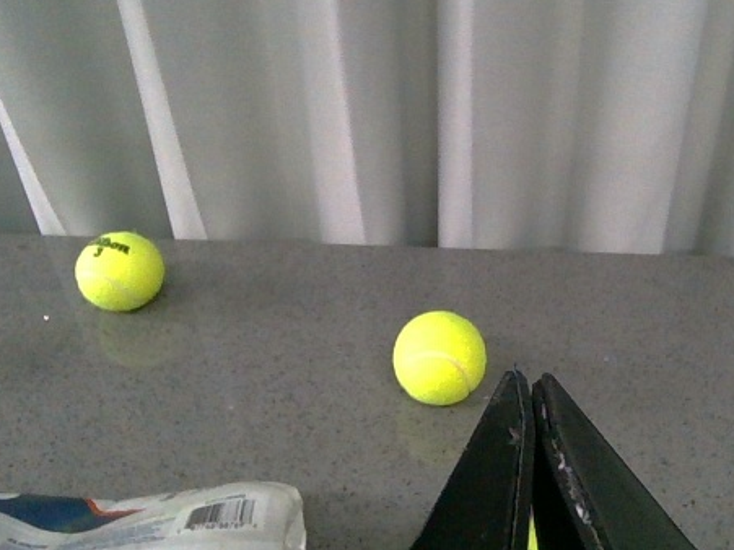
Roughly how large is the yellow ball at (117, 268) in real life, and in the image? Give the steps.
Actual size ≈ 6.6 cm
Edge pixels: (102, 237), (137, 307)
Size in the image = √((137 - 102)² + (307 - 237)²) = 78 px
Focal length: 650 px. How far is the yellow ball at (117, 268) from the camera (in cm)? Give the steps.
Depth = focal length × actual size / size in the image = 650 × 6.6 / 78 = 55.0 cm
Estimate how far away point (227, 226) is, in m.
0.683
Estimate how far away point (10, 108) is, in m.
0.593
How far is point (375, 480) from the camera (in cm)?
42.0
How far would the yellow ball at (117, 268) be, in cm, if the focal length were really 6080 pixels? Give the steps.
Depth = focal length × actual size / size in the image = 6080 × 6.6 / 78 = 514.5 cm
